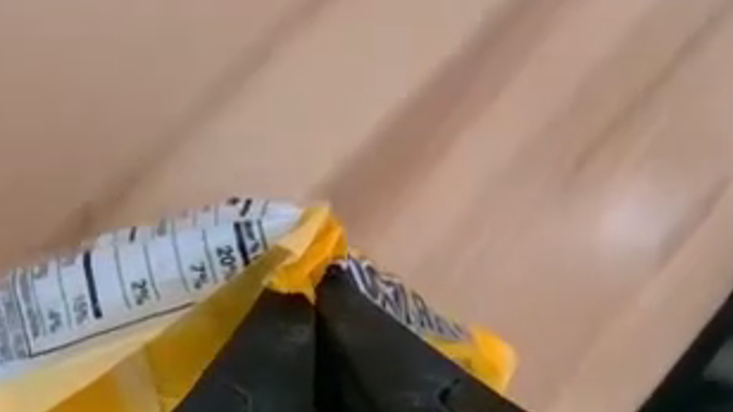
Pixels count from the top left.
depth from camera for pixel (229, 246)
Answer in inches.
About 3.9 inches from the camera.
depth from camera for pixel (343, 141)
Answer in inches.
About 9.4 inches from the camera.
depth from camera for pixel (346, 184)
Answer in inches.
About 9.6 inches from the camera.
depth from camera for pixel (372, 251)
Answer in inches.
About 10.0 inches from the camera.
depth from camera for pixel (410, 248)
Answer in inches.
About 10.4 inches from the camera.
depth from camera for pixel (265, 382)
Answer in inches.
About 2.9 inches from the camera.
